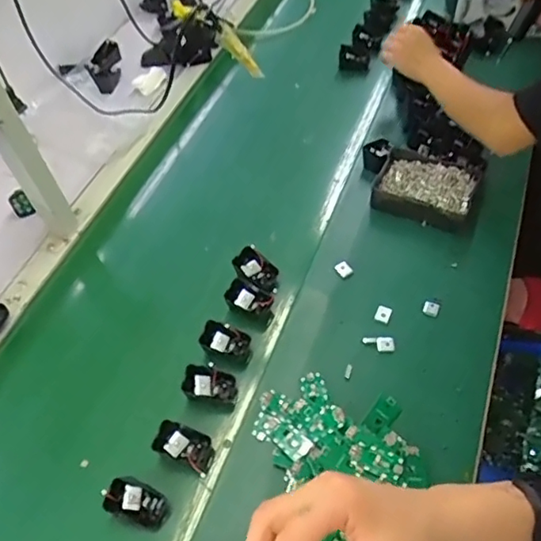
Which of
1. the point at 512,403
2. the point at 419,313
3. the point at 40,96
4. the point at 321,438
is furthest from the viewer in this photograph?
the point at 40,96

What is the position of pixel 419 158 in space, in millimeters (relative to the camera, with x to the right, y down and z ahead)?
(264, -199, 1006)

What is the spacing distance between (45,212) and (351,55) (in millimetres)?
736

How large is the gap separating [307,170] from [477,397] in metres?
0.613

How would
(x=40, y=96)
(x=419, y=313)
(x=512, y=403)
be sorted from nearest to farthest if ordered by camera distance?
(x=419, y=313) < (x=512, y=403) < (x=40, y=96)

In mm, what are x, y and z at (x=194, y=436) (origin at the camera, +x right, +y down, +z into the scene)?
(-98, 214, 733)

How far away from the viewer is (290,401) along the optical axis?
2.483 feet

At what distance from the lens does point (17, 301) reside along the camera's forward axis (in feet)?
2.993

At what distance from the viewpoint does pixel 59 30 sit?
124.4 centimetres

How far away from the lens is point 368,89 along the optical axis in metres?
1.198

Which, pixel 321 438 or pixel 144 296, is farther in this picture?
pixel 144 296

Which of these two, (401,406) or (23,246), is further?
(23,246)

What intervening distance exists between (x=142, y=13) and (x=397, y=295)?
105.2 cm

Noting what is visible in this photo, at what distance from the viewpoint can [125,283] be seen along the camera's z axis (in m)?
1.014

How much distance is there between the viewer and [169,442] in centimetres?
72.6

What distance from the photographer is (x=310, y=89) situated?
1.248m

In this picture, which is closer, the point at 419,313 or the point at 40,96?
the point at 419,313

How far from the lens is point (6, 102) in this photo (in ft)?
2.638

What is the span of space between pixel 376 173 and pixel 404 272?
216 mm

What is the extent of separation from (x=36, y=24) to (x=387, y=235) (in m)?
0.876

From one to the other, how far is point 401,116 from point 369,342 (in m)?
0.530

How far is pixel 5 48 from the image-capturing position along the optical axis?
1154 millimetres

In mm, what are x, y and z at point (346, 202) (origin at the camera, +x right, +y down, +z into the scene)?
(134, -119, 999)
